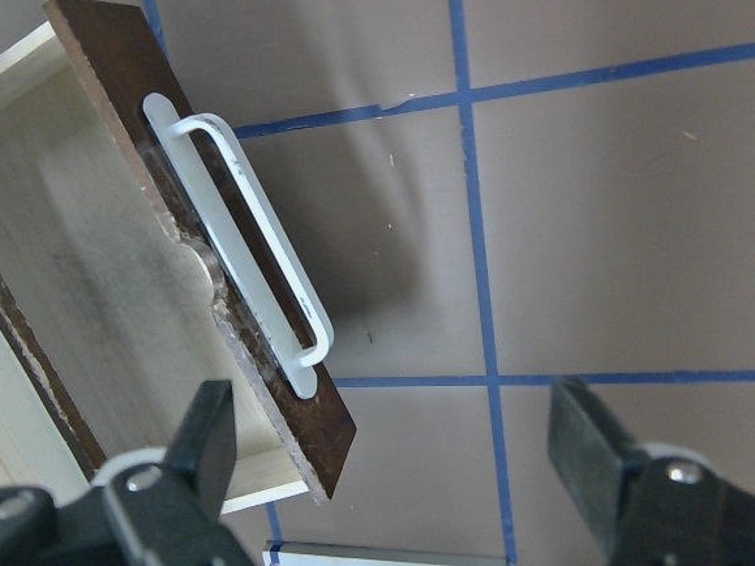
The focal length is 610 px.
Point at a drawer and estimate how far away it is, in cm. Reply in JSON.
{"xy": [72, 226], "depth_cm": 42.7}
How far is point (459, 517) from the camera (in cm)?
56.3
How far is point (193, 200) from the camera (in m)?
0.346
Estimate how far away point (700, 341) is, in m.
0.452
